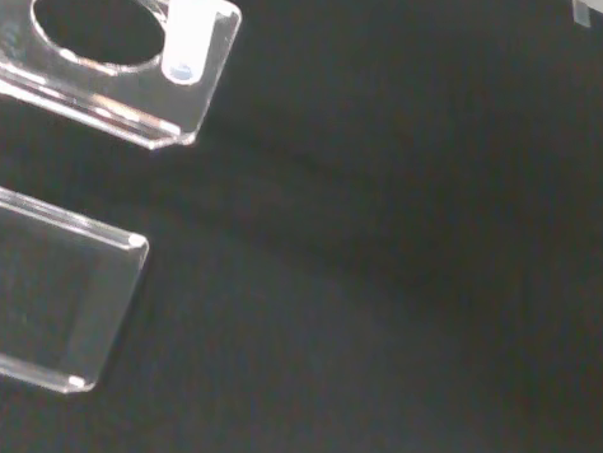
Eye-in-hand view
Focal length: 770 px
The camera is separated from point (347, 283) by 49 cm.
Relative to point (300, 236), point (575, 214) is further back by 12 cm.
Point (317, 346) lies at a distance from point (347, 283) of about 5 cm.
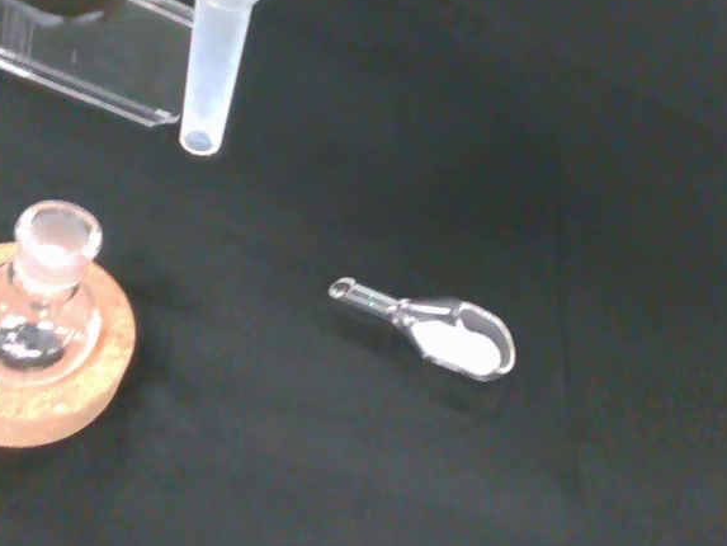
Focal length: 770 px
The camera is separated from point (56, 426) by 30 cm.
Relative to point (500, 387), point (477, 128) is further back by 12 cm.
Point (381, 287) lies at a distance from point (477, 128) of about 17 cm.
